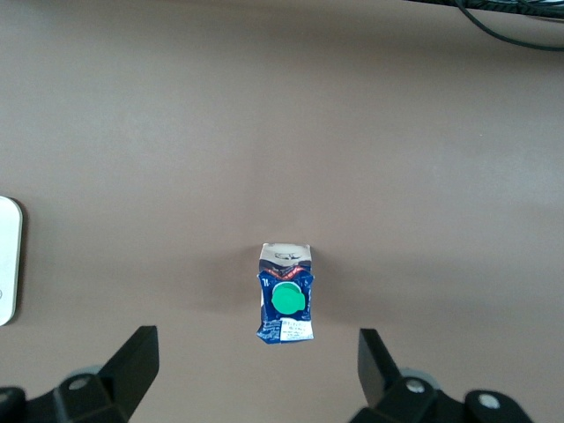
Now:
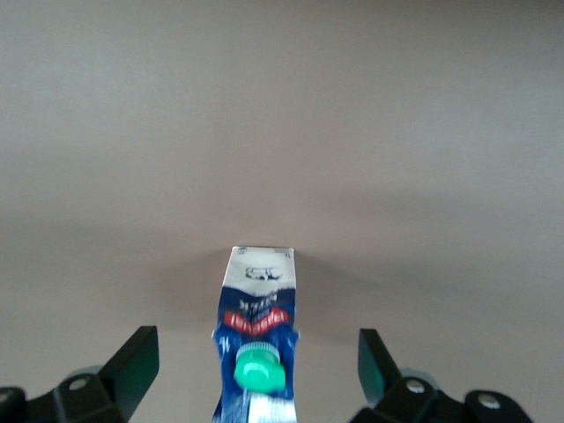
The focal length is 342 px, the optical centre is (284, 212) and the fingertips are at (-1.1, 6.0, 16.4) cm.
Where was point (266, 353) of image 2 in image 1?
[292, 287]
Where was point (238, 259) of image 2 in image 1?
[268, 248]
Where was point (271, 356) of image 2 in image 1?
[295, 289]
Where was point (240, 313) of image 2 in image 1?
[273, 270]
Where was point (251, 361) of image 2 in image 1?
[283, 290]
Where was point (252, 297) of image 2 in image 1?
[280, 266]
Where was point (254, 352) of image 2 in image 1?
[284, 286]
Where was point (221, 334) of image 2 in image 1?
[263, 276]
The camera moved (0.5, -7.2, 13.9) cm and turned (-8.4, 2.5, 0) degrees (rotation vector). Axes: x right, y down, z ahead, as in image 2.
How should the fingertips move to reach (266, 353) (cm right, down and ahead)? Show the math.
Same point in image 1: (292, 287)
Lens distortion: small
Without the rotation = (292, 287) rotated by (8.4, -2.5, 0) degrees = (277, 236)
Parallax in y = 236 - 353 = -117 px
Pixels from centre = 236 - 212 = 24 px
Depth = (focal length * move down - pixels from centre * move ahead) / parallax = (342 * (-7.2) - 24 * 13.9) / (-117) = (-2462.4 - 333.6) / (-117) = -2796 / (-117) = 23.9 cm
Right of the camera = (x - centre x) * depth / focal length = (266 - 284) * 23.9 / 342 = -1.3 cm
Down from the camera = (y - centre y) * depth / focal length = (353 - 212) * 23.9 / 342 = 9.9 cm
From the fingertips = (right, down, depth) - fingertips = (-1.3, 9.9, 23.9) - (-1.1, 6.0, 16.4) = (-0.2, 3.9, 7.5) cm
Between the fingers? no
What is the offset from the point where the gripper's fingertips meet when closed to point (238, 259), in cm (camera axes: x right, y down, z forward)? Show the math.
Same point in image 1: (268, 248)
Lens distortion: small
Without the rotation = (268, 248) rotated by (8.4, -2.5, 0) degrees = (253, 198)
Parallax in y = 198 - 259 = -61 px
Pixels from centre = 198 - 212 = -14 px
Depth = (focal length * move down - pixels from centre * move ahead) / parallax = (342 * (-7.2) - (-14) * 13.9) / (-61) = (-2462.4 - (-194.6)) / (-61) = -2267.8 / (-61) = 37.2 cm
Right of the camera = (x - centre x) * depth / focal length = (238 - 284) * 37.2 / 342 = -5.0 cm
Down from the camera = (y - centre y) * depth / focal length = (259 - 212) * 37.2 / 342 = 5.1 cm
From the fingertips = (right, down, depth) - fingertips = (-5.0, 5.1, 37.2) - (-1.1, 6.0, 16.4) = (-3.9, -0.9, 20.8) cm
Between the fingers? no
